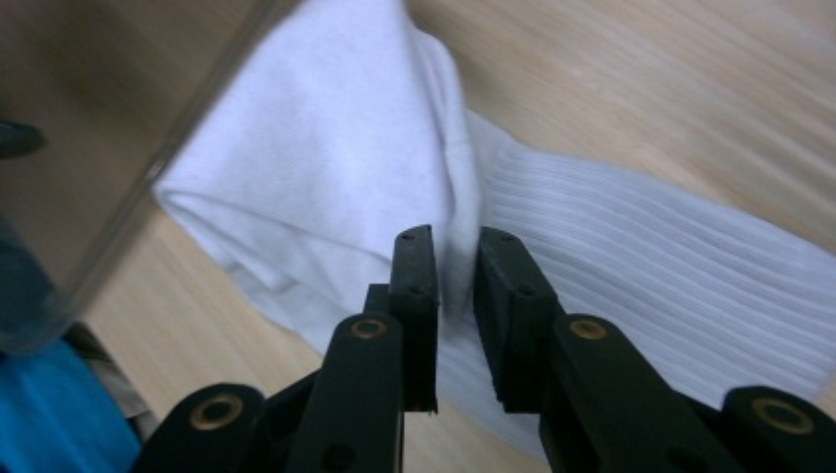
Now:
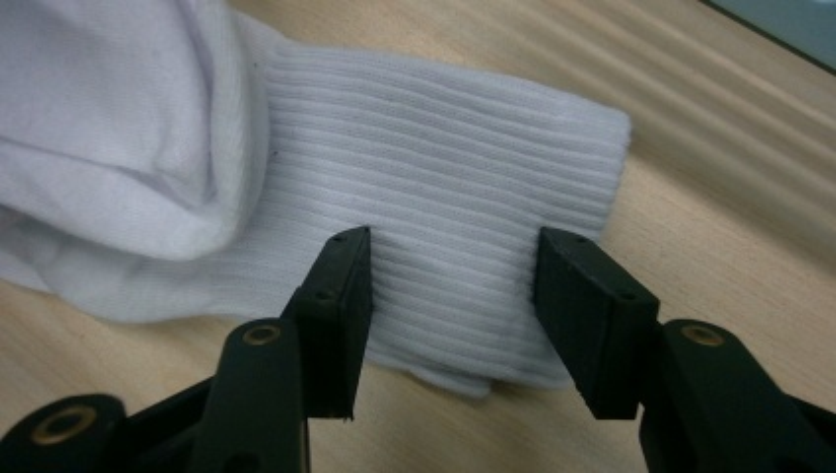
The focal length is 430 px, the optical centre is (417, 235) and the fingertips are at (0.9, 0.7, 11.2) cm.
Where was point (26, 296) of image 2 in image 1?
[276, 331]
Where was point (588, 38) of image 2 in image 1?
out of view
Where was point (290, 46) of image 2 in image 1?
[522, 150]
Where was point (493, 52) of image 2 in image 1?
[729, 175]
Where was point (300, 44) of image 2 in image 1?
[532, 150]
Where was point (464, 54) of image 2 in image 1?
[696, 173]
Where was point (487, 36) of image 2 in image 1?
[724, 157]
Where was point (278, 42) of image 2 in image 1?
[510, 145]
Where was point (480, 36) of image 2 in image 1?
[716, 156]
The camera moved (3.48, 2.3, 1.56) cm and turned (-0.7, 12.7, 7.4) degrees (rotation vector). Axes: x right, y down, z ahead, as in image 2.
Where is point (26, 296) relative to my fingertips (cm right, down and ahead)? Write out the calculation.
Match in image 1: (276, 331)
Lens distortion: small
Corrected for the turn = (276, 331) rotated by (0.7, -12.7, -7.4) degrees = (176, 361)
Shift in x = 176 - 26 = 150 px
Pixels from centre = 176 - 417 = -241 px
Depth = (focal length * move right - pixels from centre * move ahead) / shift = (430 * 3.48 - (-241) * 1.56) / 150 = (1496.4 - (-375.96)) / 150 = 1872.36 / 150 = 12.5 cm
Right of the camera = (x - centre x) * depth / focal length = (26 - 417) * 12.5 / 430 = -11.4 cm
Down from the camera = (y - centre y) * depth / focal length = (296 - 235) * 12.5 / 430 = 1.8 cm
Offset = (right, down, depth) - fingertips = (-11.4, 1.8, 12.5) - (0.9, 0.7, 11.2) = (-12.3, 1.1, 1.3) cm
Would closing now pinch that exact spot? no
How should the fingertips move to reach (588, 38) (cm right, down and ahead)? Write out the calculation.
Match in image 1: out of view, so can't triangulate
Estimated depth ~ 11.8 cm
Right of the camera = (x - centre x) * depth / focal length = (588 - 417) * 11.8 / 430 = 4.7 cm
Down from the camera = (y - centre y) * depth / focal length = (38 - 235) * 11.8 / 430 = -5.4 cm
Offset = (right, down, depth) - fingertips = (4.7, -5.4, 11.8) - (0.9, 0.7, 11.2) = (3.8, -6.1, 0.6) cm
Would closing now pinch that exact spot? no
